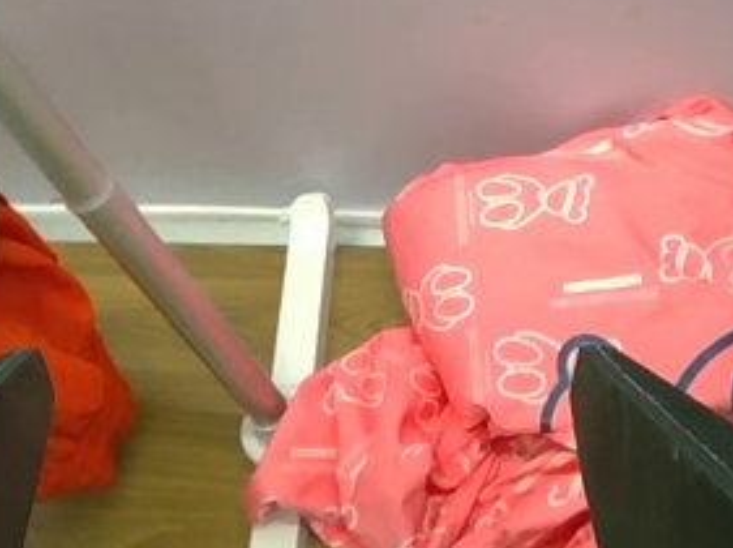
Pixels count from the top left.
Query: Looking at this photo, what's the depth of pixel (290, 246)? Tell me briefly.
Result: Seen from the camera, pixel (290, 246) lies at a depth of 73.4 cm.
Query: What's the depth to pixel (494, 220)? Tell me briefly.
Result: In this image, the depth of pixel (494, 220) is roughly 59.9 cm.
Query: Is pixel (363, 538) located more distant from the camera compared to pixel (37, 30)?
Result: no
Query: what is distance of pixel (546, 356) to the camera
Tell me briefly.
Result: From where the picture was taken, pixel (546, 356) is about 55.5 cm away.
Query: i need the depth for pixel (416, 499)
Tell me briefly.
Result: Pixel (416, 499) lies at roughly 54.9 cm from the camera.
Query: What is the distance between the camera and pixel (272, 465)? Tell me briefly.
Result: Looking through the camera, pixel (272, 465) is about 59.4 cm away.
